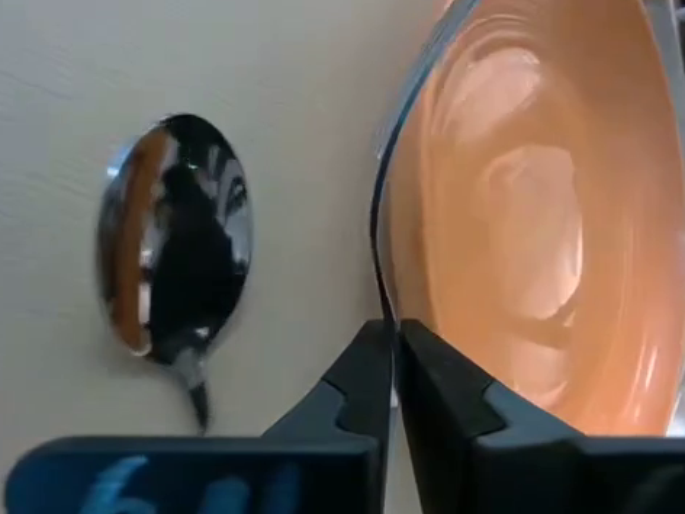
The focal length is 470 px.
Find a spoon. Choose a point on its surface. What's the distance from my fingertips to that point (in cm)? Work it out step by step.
Where the fingertips would meet: pixel (398, 343), depth ≈ 11.0 cm
Spoon: pixel (173, 273), depth ≈ 10.6 cm
Forward = object depth - fingertip depth = 10.6 - 11.0 = -0.4 cm
Right of the fingertips ≈ -5.1 cm
Down from the fingertips ≈ -1.6 cm
Distance = √(forward² + right² + down²) = √((-0.4)² + (-5.1)² + (-1.6)²) = 5.4 cm
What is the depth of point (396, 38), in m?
0.166
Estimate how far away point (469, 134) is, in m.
0.188
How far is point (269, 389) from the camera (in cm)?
12.8
